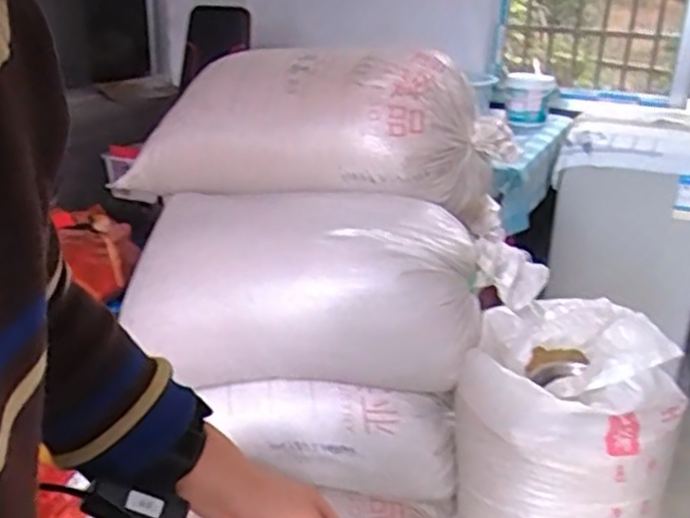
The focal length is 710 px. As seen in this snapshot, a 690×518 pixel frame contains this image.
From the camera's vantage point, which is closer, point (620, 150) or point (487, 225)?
point (487, 225)

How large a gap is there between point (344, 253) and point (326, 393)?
0.900 ft

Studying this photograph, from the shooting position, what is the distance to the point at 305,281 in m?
1.270

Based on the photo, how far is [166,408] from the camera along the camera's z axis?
0.519m

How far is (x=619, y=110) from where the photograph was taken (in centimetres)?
235.2

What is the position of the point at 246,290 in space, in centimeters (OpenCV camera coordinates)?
(-17.8, 5.7, 129.0)

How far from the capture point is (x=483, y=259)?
1337mm

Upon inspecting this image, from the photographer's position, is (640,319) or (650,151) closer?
(640,319)

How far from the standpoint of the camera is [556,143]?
2.140 metres

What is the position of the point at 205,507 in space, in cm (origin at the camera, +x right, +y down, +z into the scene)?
(-10.6, 18.7, 53.9)

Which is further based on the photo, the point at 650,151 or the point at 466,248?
the point at 650,151

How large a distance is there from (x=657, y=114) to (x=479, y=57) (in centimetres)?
61.9

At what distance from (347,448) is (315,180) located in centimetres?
52.0

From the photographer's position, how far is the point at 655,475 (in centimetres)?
123.5

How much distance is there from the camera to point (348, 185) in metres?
1.399

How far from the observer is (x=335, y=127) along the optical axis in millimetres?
1407

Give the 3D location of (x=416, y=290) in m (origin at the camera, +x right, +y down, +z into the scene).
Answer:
(0.125, 0.055, 1.243)

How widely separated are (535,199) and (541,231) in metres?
0.109

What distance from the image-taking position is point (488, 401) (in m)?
1.218

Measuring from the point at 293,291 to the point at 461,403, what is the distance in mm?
369

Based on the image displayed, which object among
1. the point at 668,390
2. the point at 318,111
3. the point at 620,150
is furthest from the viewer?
the point at 620,150

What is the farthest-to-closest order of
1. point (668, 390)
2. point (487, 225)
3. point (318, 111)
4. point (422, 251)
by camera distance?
1. point (487, 225)
2. point (318, 111)
3. point (422, 251)
4. point (668, 390)

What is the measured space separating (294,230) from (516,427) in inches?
20.80
